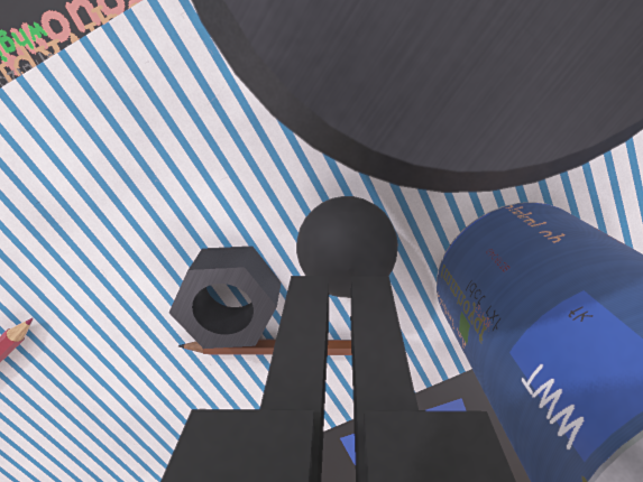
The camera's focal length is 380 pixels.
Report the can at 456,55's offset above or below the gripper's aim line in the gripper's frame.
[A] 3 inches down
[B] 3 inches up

[B]

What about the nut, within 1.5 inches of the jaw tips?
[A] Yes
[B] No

[B]

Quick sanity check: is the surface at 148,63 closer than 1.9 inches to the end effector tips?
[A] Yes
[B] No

[B]

